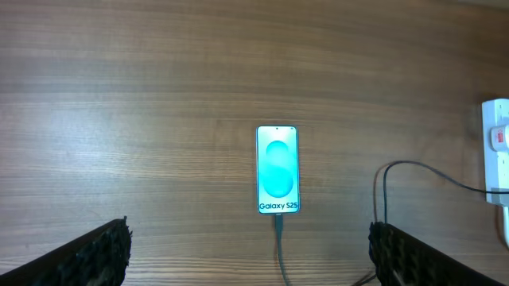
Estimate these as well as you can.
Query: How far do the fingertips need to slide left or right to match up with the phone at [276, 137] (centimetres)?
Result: 4 cm right.
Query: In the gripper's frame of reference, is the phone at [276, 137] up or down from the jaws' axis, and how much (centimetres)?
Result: 11 cm down.
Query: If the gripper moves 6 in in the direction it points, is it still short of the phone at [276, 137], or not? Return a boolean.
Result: True
